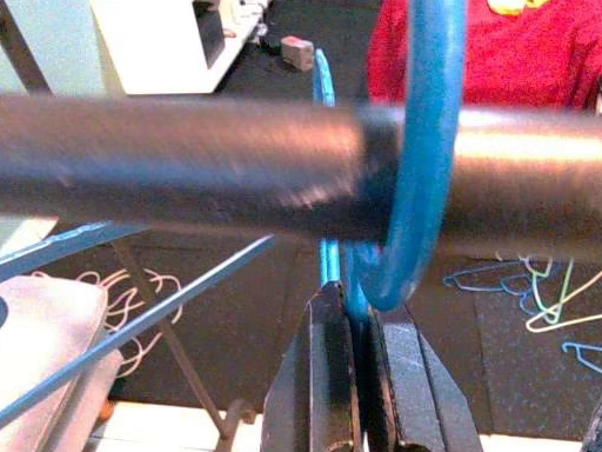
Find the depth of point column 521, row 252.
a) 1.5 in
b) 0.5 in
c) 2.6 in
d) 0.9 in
c

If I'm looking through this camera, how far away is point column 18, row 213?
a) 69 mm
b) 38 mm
a

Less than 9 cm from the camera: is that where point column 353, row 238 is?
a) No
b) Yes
b

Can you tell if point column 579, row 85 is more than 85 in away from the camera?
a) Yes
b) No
b

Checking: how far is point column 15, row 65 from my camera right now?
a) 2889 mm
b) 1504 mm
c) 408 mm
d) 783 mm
c

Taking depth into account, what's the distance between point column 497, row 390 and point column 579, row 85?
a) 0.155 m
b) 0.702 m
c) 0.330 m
b

